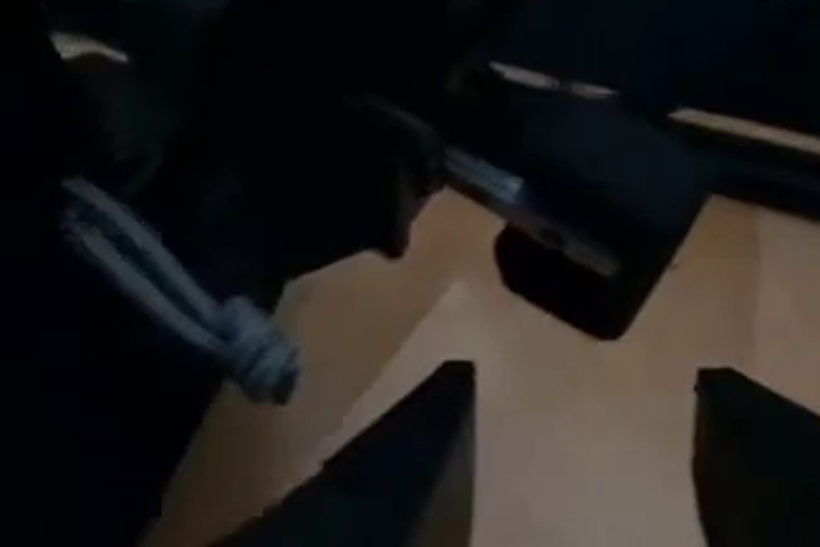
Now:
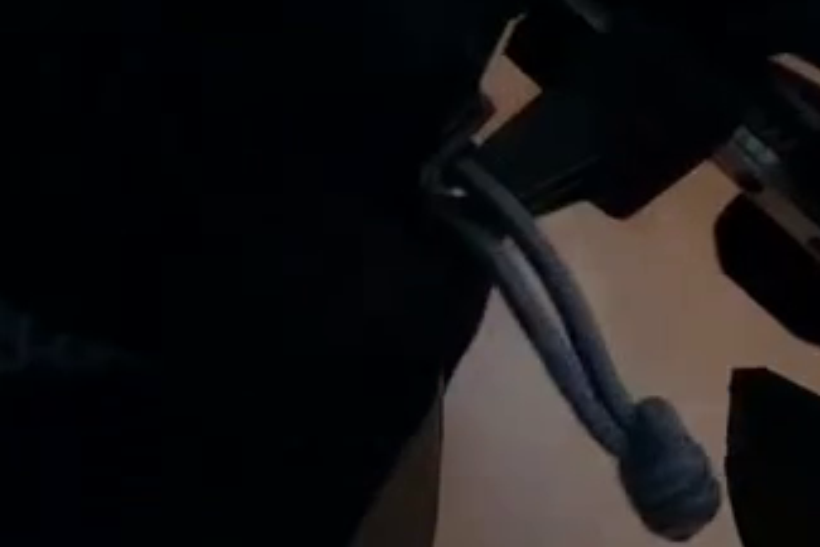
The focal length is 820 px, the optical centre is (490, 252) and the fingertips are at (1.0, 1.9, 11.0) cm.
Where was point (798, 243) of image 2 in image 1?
[540, 242]
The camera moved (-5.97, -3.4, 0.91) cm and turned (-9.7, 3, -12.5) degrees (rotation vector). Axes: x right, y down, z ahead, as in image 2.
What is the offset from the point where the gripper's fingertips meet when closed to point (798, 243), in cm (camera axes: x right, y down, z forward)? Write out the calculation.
Same point in image 1: (540, 242)
Lens distortion: small
Corrected for the turn = (540, 242) rotated by (9.7, -3, 12.5) degrees = (514, 109)
Shift in x = 514 − 798 = -284 px
Pixels from centre = 514 − 490 = 24 px
Depth = (focal length × move right − pixels from centre × move ahead) ÷ shift = (820 × (-5.97) − 24 × 0.91) ÷ (-284) = (-4895.4 − 21.84) ÷ (-284) = -4917.24 ÷ (-284) = 17.3 cm
Right of the camera = (x − centre x) × depth ÷ focal length = (798 − 490) × 17.3 ÷ 820 = 6.5 cm
Down from the camera = (y − centre y) × depth ÷ focal length = (243 − 252) × 17.3 ÷ 820 = -0.2 cm
From the fingertips = (right, down, depth) − fingertips = (6.5, -0.2, 17.3) − (1.0, 1.9, 11.0) = (5.5, -2.1, 6.3) cm
Between the fingers? no
